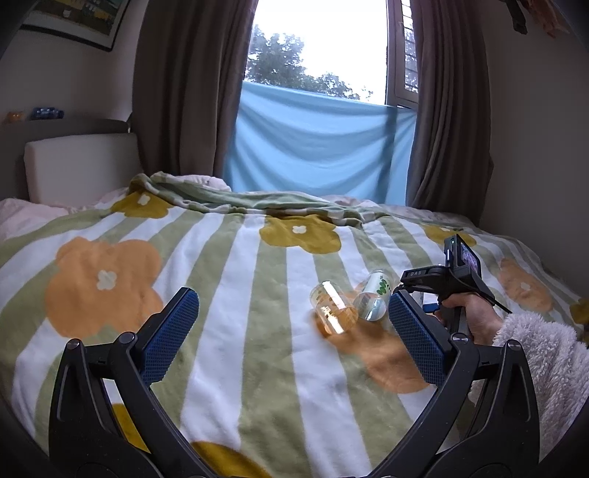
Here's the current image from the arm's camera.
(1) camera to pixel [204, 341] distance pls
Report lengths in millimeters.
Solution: 280 millimeters
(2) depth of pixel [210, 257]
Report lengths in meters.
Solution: 0.483 meters
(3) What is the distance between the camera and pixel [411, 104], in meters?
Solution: 1.102 meters
